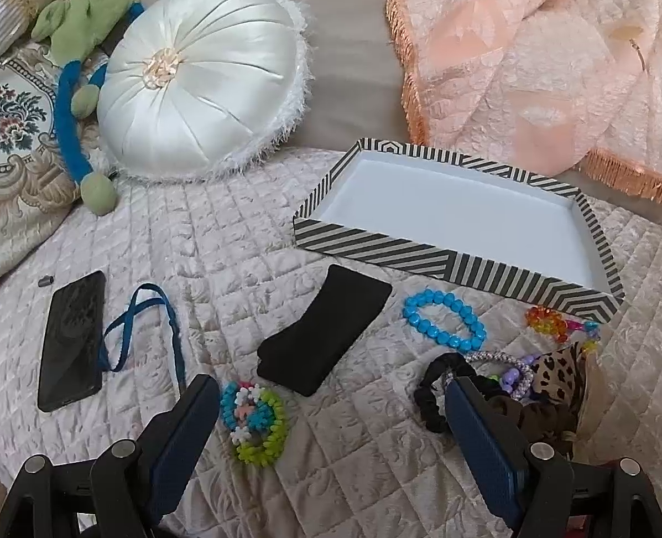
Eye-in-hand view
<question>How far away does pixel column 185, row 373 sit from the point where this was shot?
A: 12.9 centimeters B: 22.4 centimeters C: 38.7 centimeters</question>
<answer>B</answer>
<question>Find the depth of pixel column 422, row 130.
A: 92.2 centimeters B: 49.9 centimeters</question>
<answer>B</answer>
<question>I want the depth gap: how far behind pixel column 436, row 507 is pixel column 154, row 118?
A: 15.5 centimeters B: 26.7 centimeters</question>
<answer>B</answer>
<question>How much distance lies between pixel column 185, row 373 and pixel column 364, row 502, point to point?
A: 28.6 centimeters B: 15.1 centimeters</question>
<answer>B</answer>
